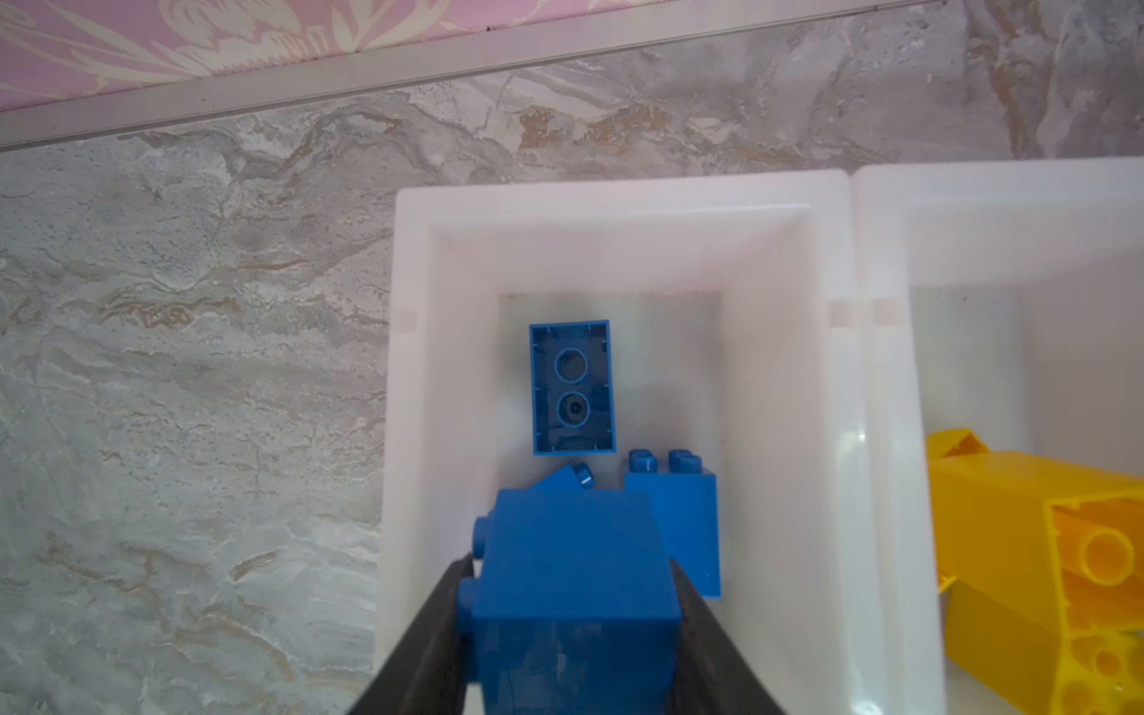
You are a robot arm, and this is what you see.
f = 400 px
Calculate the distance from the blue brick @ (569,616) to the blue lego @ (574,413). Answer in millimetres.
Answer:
about 85mm
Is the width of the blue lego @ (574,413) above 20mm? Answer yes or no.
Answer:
yes
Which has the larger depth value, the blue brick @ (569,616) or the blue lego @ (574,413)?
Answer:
the blue lego
